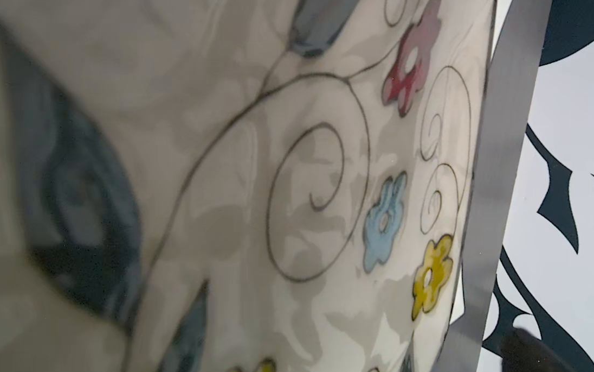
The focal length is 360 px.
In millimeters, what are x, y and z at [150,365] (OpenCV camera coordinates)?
(-32, 37, 92)

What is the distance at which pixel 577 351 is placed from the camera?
0.445m

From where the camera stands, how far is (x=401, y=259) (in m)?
0.173

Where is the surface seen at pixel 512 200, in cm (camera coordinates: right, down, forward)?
(28.1, 1.7, 44.5)

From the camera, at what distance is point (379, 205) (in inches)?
5.75

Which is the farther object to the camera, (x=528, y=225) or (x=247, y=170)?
(x=528, y=225)

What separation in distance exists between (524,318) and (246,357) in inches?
19.86

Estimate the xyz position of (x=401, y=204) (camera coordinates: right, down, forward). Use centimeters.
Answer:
(4.8, 0.7, 16.1)

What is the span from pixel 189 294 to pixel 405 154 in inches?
3.93

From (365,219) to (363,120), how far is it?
37 mm

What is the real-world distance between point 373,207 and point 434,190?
0.188ft

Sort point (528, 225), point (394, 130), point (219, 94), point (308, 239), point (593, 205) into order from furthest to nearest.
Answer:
point (528, 225), point (593, 205), point (394, 130), point (308, 239), point (219, 94)

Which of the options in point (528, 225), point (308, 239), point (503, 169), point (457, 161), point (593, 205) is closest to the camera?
point (308, 239)

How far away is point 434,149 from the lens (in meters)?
0.173

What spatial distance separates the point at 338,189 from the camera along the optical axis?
0.125m

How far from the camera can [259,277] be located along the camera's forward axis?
11.0 centimetres

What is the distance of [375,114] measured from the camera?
129 millimetres

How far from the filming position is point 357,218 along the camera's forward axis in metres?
0.137

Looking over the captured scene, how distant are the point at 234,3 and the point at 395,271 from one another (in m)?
0.132

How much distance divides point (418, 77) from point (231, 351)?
11.3 centimetres

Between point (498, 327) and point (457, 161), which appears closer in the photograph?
point (457, 161)

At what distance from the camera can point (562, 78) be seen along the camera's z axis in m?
0.367

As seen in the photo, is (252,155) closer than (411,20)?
Yes
